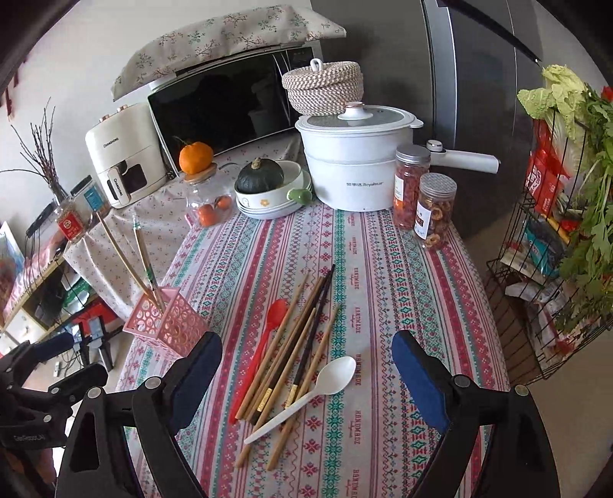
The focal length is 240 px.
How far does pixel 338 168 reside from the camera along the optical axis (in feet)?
1.231

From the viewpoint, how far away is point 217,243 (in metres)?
0.469

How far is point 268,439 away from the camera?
215 millimetres

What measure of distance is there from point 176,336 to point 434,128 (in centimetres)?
67.5

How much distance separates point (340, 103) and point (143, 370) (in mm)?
596

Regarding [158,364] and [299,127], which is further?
[299,127]

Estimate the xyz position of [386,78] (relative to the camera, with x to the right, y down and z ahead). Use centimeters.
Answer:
(22.1, -53.8, 47.6)

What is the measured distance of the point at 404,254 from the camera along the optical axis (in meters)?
0.365

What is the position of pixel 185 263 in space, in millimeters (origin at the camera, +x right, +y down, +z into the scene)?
(-257, -13, 446)

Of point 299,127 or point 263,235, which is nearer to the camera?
point 299,127

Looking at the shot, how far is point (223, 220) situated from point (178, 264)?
14.9cm

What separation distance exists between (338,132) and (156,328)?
405mm

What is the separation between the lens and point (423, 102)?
0.428 metres

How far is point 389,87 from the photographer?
0.492m

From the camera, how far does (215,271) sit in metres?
0.413

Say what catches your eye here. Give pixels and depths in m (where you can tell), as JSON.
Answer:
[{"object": "red spoon", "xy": [264, 344], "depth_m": 0.302}, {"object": "white spoon", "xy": [336, 376], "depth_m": 0.249}, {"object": "white pot", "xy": [353, 164], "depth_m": 0.361}, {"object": "wire vegetable rack", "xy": [555, 249]}, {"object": "pink perforated holder", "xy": [168, 325], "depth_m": 0.243}, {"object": "squash", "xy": [268, 188], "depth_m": 0.446}]

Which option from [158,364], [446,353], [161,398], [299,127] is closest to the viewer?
[161,398]

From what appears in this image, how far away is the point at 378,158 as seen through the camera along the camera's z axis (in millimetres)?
345
